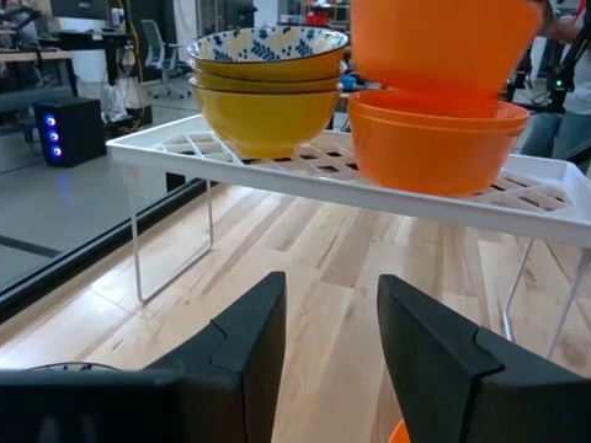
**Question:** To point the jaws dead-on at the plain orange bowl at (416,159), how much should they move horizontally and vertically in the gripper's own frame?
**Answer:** That's 5.8 cm right and 1.1 cm up.

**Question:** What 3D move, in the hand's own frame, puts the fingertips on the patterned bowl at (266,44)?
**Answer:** Estimate: 4.0 cm left, 8.2 cm up and 24.3 cm forward.

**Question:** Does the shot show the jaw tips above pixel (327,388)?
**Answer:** Yes.

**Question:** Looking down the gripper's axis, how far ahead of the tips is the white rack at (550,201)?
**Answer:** 16.2 cm along the approach axis.

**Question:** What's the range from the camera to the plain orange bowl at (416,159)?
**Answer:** Looks like 24.2 cm.

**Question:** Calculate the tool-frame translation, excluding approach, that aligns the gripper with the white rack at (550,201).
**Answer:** In the gripper frame, pointing the fingers straight at the white rack at (550,201) calls for a shift of 15.7 cm right and 2.1 cm down.

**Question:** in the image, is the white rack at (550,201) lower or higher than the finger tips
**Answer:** The white rack at (550,201) is higher in the image.

